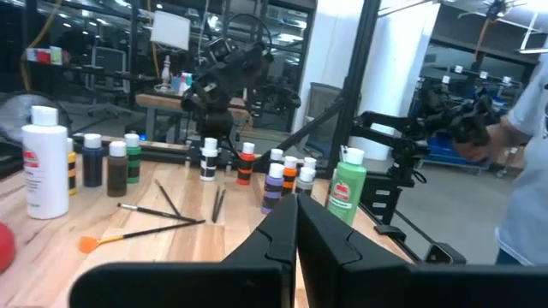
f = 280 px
> Placing a thin print of this photo face down on a lightbox and looking down through the paper, which side would the thin brush at pixel (90,243) appear on: left or right?
right
> Which vertical line of a 3x3 composition grid lies closer to the thin brush at pixel (90,243): right or left?
left
